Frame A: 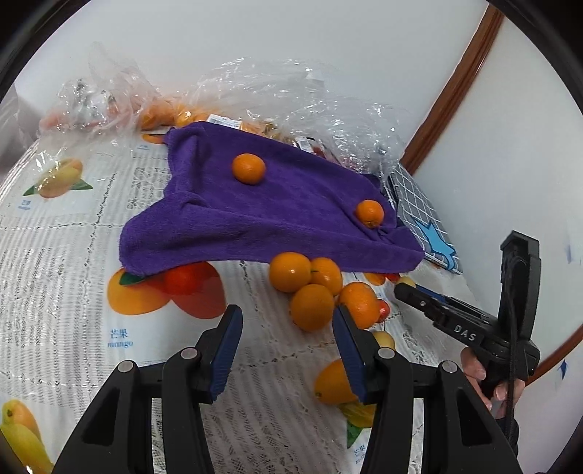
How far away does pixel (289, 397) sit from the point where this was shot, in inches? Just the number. 4.8
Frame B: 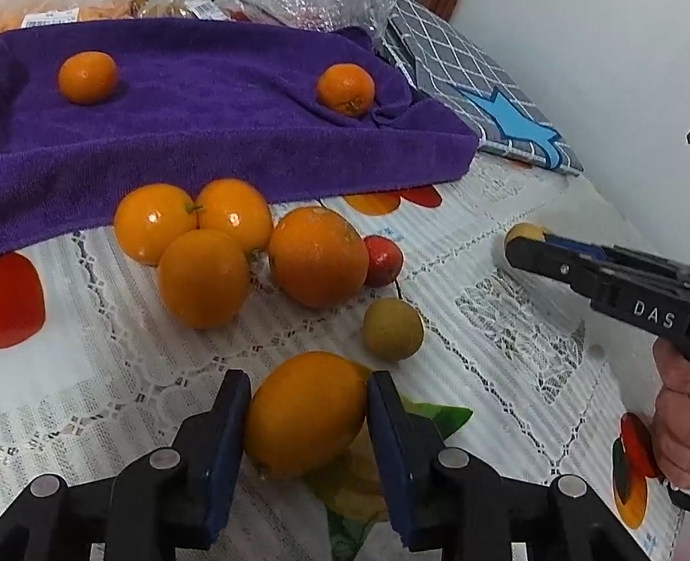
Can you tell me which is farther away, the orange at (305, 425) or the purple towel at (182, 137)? purple towel
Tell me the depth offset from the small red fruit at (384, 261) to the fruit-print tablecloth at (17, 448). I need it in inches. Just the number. -3.7
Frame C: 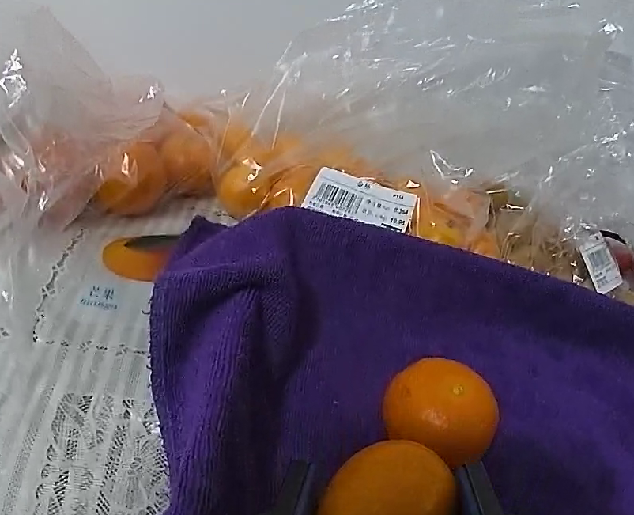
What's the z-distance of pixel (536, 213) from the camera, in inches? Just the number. 11.2
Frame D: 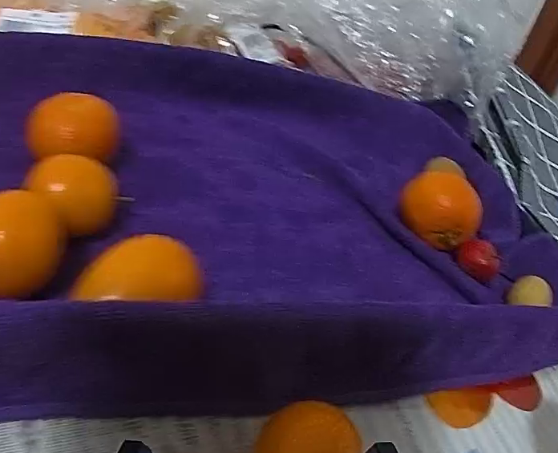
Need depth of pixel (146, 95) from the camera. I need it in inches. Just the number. 10.9
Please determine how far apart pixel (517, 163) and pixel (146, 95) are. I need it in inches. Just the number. 11.3
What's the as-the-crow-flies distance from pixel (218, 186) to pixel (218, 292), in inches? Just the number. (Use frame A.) 5.1
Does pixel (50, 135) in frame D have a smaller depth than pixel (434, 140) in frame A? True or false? true
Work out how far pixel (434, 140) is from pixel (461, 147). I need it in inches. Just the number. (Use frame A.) 4.3
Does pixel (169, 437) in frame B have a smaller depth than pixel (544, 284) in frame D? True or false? true
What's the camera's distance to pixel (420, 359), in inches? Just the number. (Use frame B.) 6.7
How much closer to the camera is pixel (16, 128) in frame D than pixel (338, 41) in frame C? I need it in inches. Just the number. 2.6
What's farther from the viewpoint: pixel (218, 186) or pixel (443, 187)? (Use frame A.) pixel (443, 187)
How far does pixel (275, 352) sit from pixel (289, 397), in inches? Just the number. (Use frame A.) 1.3
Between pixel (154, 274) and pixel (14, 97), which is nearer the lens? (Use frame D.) pixel (154, 274)
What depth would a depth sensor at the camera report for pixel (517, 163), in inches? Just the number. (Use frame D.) 14.7
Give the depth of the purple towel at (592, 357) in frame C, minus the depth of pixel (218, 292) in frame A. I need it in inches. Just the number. 2.9
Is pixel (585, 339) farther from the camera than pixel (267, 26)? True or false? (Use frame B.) false
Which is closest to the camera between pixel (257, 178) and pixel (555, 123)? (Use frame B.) pixel (257, 178)
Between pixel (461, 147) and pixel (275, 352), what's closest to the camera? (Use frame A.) pixel (275, 352)
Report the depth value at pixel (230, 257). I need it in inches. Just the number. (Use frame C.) 6.7
